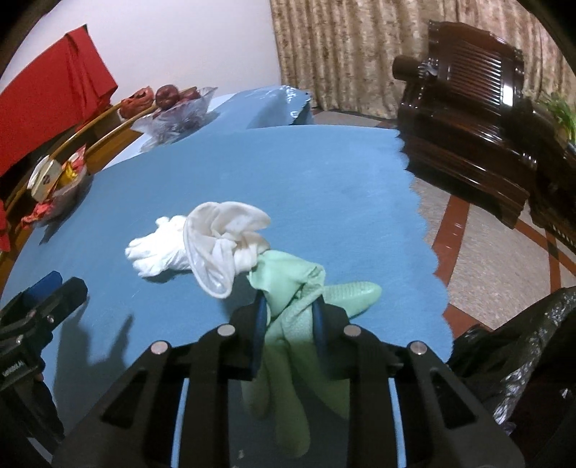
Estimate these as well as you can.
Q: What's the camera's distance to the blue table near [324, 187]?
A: about 0.232 m
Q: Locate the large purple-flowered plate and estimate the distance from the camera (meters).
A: no large purple-flowered plate in this image
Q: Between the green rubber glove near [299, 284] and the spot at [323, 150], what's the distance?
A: about 0.225 m
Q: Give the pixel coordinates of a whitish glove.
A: [223, 245]
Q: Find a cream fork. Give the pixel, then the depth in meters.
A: no cream fork in view
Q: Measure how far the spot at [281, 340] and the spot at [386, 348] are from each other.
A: about 0.055 m
